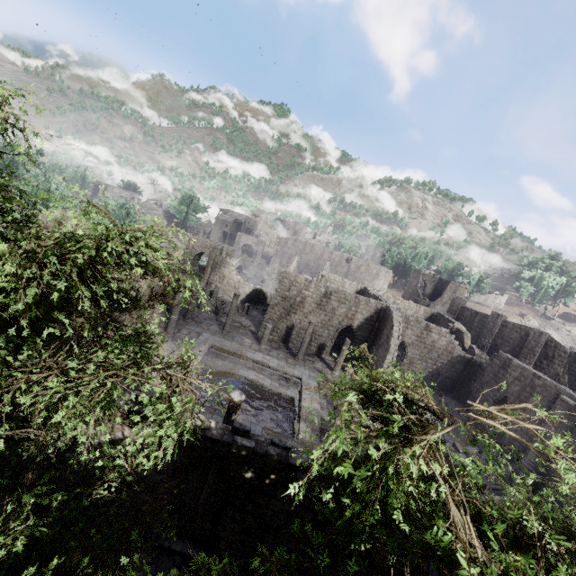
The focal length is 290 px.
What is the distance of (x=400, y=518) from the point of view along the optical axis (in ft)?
6.46

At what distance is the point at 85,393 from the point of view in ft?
14.7

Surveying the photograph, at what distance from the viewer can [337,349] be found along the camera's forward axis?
31.0 meters

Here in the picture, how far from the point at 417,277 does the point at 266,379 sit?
1394 inches

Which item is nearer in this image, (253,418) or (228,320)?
(253,418)

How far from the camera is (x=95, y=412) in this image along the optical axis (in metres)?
4.58

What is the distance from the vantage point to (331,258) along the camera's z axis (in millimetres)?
74938

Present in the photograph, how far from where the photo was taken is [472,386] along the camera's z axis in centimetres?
2617

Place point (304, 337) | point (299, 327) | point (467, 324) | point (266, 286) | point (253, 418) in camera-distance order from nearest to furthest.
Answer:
point (253, 418) → point (304, 337) → point (299, 327) → point (467, 324) → point (266, 286)

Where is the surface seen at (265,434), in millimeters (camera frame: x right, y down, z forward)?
(-1150, 7625, 15016)

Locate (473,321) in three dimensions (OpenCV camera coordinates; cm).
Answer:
(2303, 418, 3569)

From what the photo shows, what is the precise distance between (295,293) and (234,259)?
37.5 metres

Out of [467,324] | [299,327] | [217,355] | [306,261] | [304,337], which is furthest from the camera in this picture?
[306,261]

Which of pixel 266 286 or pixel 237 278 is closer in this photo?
pixel 237 278

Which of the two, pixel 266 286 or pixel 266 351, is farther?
pixel 266 286

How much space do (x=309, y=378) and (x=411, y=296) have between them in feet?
103

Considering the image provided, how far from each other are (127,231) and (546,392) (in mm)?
26207

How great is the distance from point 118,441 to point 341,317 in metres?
21.8

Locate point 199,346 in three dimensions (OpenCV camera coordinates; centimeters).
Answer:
(-663, 434, 2155)

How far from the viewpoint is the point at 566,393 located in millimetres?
18156

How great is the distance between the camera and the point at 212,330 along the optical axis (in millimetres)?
25484

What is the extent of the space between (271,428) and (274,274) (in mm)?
58353

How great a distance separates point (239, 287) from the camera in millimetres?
37594
